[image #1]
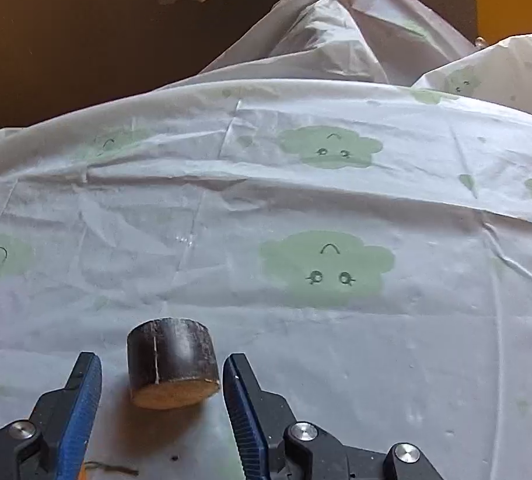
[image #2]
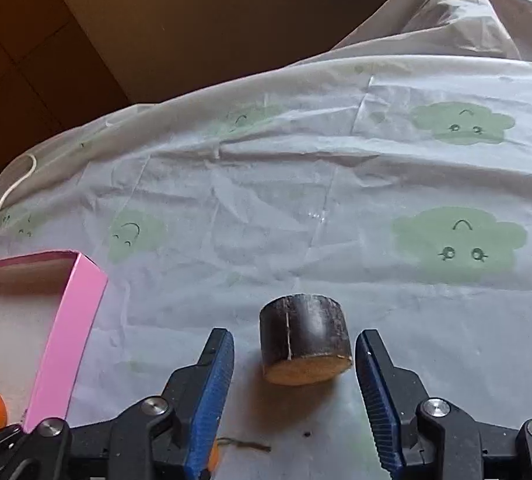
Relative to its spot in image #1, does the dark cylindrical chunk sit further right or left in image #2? Right.
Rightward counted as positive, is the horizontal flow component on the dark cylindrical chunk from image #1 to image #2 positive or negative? Positive.
